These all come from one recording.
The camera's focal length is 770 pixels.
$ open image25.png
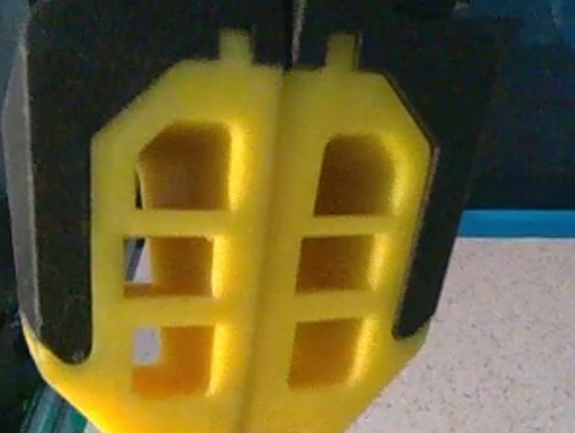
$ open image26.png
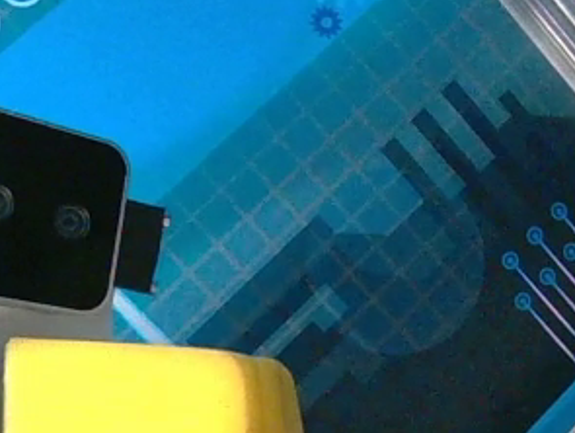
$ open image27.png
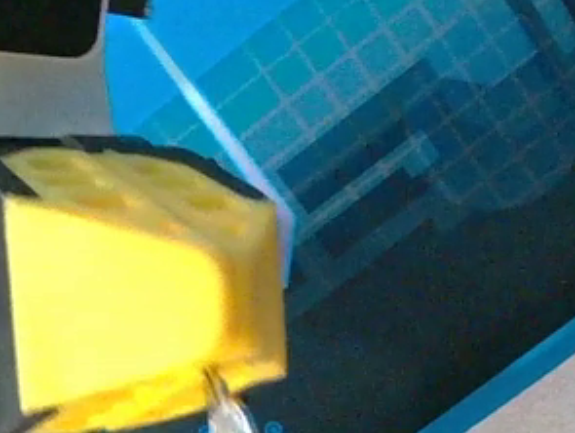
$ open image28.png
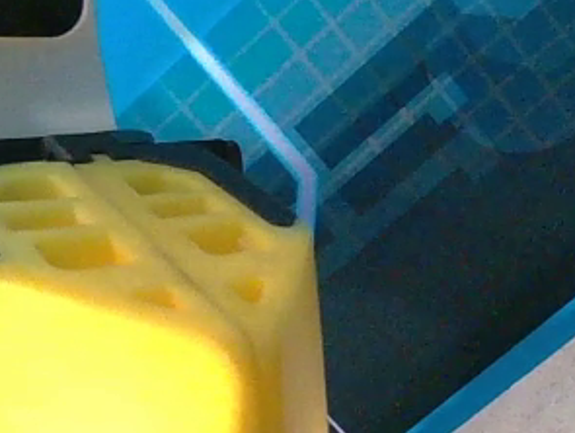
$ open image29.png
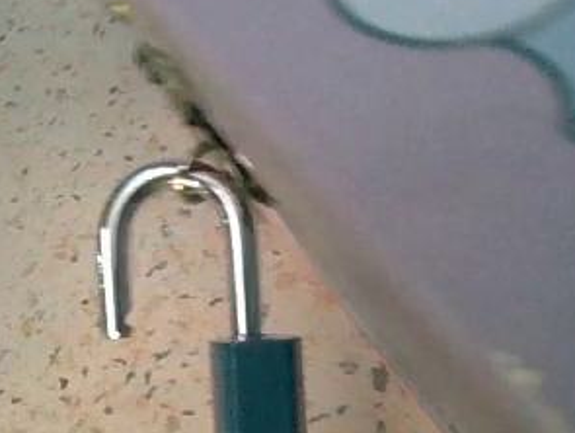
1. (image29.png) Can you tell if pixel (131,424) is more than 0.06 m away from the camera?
yes
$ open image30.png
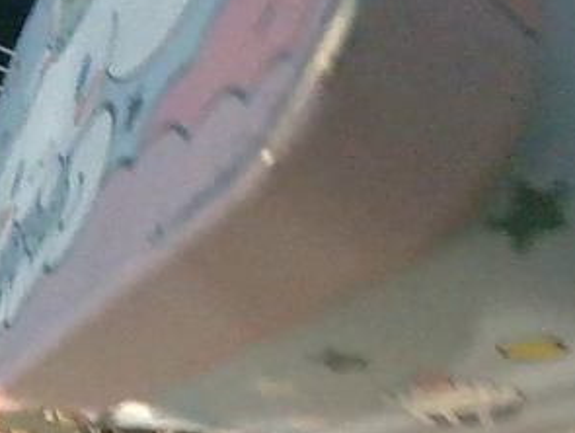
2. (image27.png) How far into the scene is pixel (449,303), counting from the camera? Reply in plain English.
The depth is 0.77 m.
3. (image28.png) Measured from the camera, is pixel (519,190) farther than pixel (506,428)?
yes
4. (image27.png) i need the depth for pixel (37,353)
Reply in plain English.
It's about 0.11 m away.
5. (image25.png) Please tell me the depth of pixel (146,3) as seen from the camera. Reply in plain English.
Roughly 0.07 m.
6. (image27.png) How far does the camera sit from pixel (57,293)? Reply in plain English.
Its depth is about 0.11 m.
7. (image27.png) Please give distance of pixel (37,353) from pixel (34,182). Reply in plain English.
Estimated: 0.03 m.
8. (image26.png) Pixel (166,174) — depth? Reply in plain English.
Depth: 0.72 m.
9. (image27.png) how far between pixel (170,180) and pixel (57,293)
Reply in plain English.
It's about 0.04 m.
